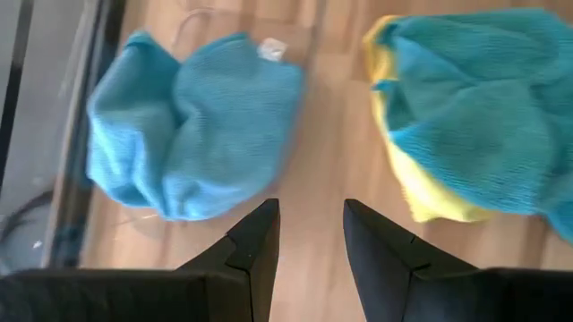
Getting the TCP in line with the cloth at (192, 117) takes 8 cm left and 2 cm up.
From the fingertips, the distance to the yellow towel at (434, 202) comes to 14 cm.
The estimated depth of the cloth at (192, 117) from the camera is 21 cm.
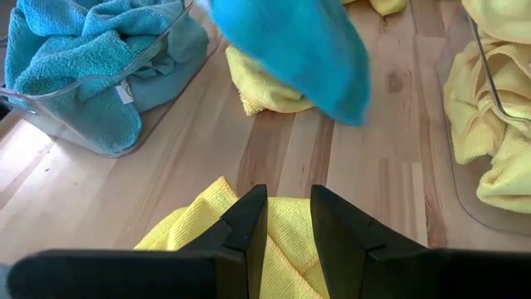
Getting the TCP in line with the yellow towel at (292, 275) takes 1 cm right and 10 cm down.
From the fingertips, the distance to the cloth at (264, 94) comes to 20 cm.
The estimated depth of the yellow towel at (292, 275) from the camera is 20 cm.
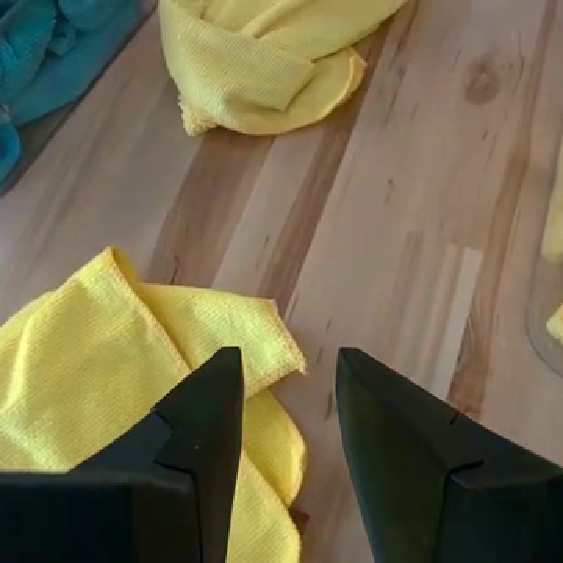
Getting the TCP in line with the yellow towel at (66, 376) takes 10 cm left and 7 cm down.
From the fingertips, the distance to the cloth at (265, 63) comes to 24 cm.
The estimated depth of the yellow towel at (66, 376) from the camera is 24 cm.
